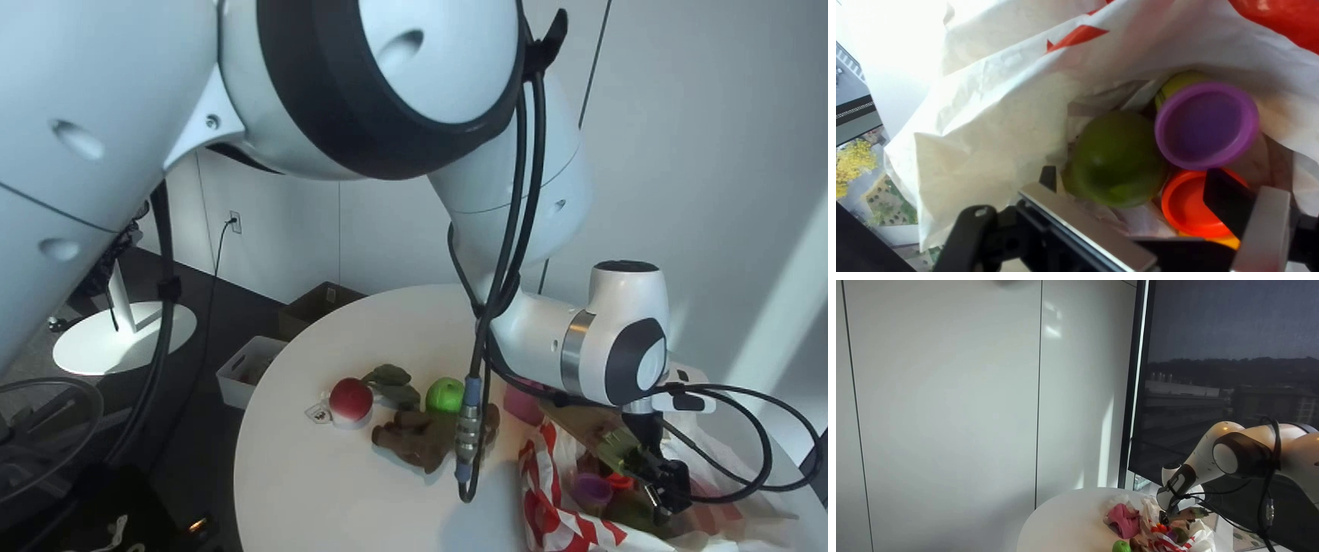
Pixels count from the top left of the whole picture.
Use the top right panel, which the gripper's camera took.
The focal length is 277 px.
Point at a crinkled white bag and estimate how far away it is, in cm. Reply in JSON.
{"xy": [994, 125], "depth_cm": 13.0}
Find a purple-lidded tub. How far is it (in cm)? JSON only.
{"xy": [1205, 126], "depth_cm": 14.3}
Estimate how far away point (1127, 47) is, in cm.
13.4
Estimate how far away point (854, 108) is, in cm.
84.9
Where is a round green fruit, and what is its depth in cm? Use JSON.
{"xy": [1121, 158], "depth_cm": 15.8}
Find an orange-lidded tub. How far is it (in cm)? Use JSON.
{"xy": [1192, 206], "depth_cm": 17.3}
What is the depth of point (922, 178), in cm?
13.1
